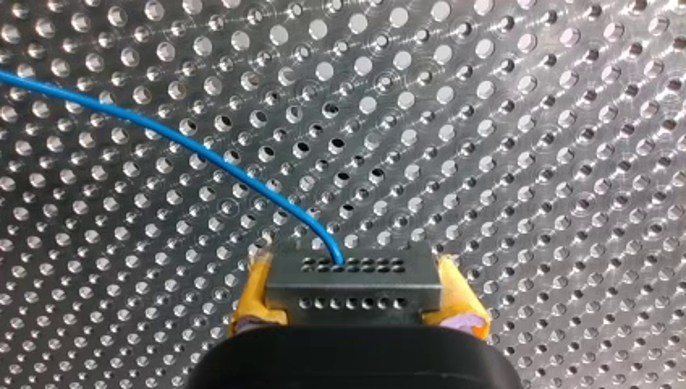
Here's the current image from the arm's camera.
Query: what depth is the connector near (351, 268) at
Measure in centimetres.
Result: 13
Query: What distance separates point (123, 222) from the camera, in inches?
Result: 12
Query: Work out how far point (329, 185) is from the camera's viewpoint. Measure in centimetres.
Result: 28
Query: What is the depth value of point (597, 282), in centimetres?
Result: 29
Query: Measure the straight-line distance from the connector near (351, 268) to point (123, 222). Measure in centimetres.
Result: 22
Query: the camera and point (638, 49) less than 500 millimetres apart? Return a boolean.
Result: True
